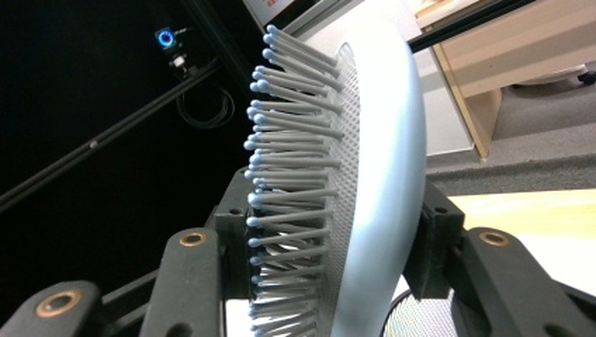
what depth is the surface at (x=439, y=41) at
91.8 cm
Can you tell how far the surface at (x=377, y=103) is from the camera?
6.9 cm
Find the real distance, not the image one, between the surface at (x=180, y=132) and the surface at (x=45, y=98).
47.6 cm
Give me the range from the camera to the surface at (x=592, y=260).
28.1 cm
